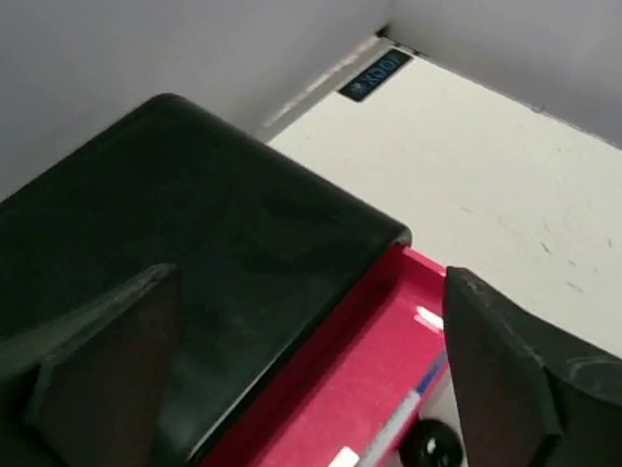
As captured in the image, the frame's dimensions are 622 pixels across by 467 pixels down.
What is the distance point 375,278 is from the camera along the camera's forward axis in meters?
0.316

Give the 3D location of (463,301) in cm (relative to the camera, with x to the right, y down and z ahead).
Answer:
(3.2, 1.4, 12.4)

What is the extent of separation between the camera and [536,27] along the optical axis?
2.053 ft

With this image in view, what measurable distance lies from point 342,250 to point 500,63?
48.2 centimetres

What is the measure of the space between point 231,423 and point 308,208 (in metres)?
0.121

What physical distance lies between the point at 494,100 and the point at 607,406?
0.634m

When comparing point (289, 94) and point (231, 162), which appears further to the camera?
point (289, 94)

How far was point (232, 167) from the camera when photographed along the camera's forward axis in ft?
1.131

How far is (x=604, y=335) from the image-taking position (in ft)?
1.540

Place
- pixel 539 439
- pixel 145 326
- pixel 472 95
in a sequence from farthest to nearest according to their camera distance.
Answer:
pixel 472 95 > pixel 145 326 > pixel 539 439

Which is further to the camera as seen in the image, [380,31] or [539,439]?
[380,31]

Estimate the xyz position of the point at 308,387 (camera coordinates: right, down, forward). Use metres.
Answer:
(-0.001, 0.079, 0.304)

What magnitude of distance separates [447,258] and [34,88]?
1.170ft

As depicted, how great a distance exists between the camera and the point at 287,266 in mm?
300

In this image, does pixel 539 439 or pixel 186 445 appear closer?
pixel 539 439

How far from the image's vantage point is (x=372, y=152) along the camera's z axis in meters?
0.603

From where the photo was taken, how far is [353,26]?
68.9 cm

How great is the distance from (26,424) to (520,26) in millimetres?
674

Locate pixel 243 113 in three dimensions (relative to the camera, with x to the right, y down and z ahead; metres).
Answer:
(-0.071, -0.126, 0.613)

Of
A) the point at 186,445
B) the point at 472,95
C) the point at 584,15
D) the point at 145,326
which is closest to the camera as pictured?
the point at 145,326

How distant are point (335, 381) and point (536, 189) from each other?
1.150ft

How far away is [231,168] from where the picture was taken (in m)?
0.344

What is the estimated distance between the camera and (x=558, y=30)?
24.03 inches
